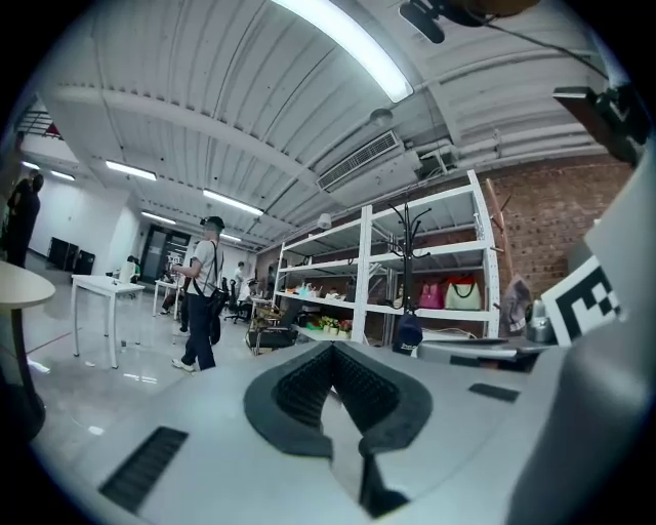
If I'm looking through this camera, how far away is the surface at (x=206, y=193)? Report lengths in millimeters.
2235 mm
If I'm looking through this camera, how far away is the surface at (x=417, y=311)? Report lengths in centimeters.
97.6 cm
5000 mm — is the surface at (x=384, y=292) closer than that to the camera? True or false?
true
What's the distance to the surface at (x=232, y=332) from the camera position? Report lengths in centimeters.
283.6 cm
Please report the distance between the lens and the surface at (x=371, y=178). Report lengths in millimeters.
1828 mm
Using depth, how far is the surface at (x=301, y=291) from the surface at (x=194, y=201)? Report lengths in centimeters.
390.5 cm
